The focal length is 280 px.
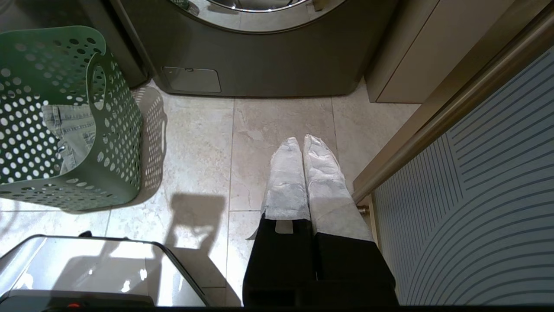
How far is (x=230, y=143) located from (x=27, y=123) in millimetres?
519

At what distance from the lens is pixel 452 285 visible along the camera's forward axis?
16.01 inches

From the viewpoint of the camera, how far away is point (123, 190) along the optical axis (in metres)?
0.705

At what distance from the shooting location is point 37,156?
0.719 meters

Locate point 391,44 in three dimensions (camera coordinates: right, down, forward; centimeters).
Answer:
(31.4, -31.1, 77.0)

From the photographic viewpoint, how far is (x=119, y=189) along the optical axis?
2.243ft

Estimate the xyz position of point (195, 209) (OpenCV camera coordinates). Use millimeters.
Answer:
(-234, 150, 795)

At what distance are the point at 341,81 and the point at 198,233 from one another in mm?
625

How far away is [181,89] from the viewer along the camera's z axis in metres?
0.897

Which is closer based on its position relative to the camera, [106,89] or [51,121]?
[106,89]

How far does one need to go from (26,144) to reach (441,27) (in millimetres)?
1063

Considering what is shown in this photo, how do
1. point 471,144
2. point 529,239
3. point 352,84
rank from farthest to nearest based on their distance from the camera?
point 352,84, point 471,144, point 529,239

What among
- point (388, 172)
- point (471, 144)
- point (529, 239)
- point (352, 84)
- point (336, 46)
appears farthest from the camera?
point (352, 84)

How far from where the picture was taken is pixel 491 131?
0.343 m

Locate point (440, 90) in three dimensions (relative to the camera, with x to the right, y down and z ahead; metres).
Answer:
(0.243, -0.099, 0.416)

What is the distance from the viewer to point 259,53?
29.63 inches

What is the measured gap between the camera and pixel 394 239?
1.961ft

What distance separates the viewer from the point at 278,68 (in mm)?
808

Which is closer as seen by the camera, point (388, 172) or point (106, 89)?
point (388, 172)

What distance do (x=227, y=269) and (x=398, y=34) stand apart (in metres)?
0.766

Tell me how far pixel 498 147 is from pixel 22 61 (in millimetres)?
982

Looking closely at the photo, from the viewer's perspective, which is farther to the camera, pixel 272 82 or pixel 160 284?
pixel 272 82

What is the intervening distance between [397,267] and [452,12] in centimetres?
58.2
